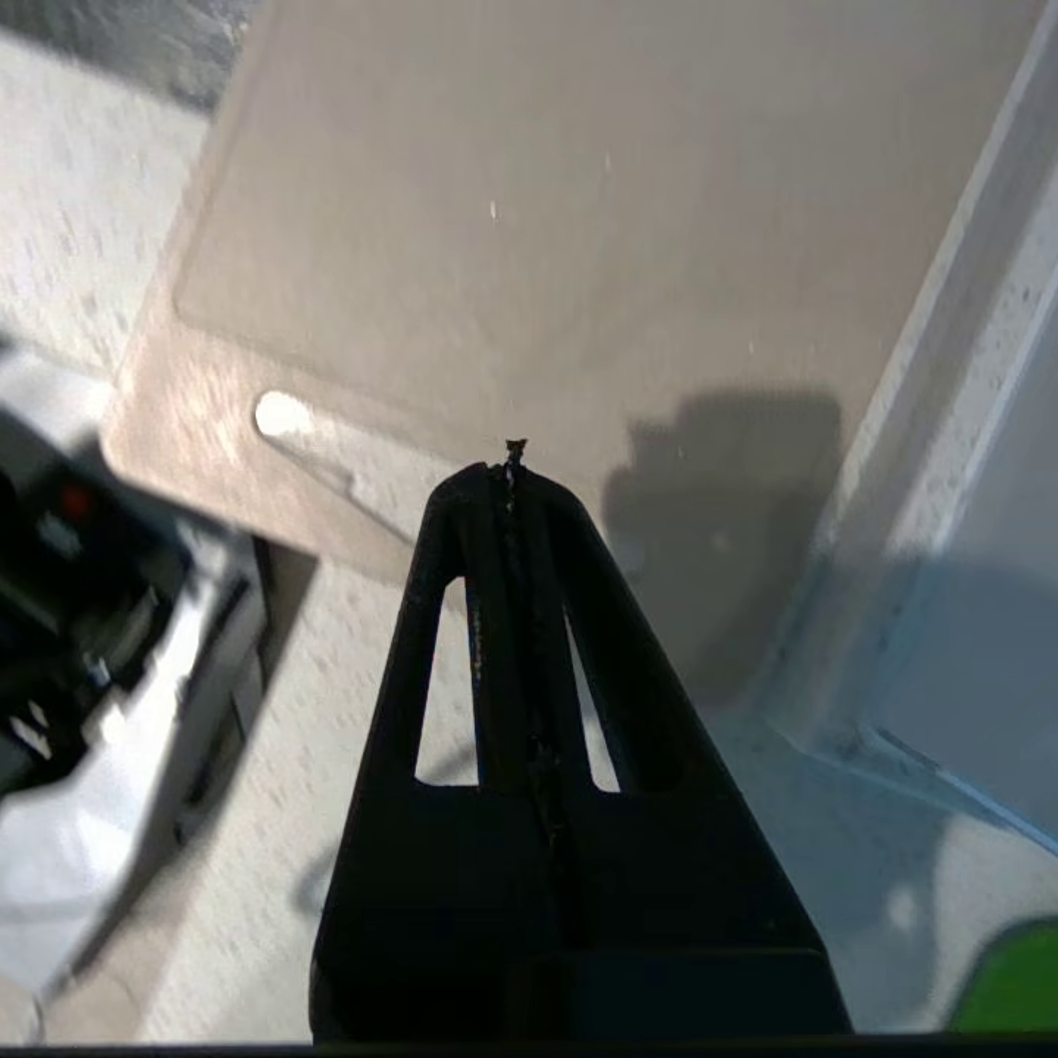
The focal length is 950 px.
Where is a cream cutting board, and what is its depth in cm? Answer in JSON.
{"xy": [584, 219], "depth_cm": 32.0}
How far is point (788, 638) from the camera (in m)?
0.328
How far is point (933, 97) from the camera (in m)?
0.305
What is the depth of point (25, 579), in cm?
97.9
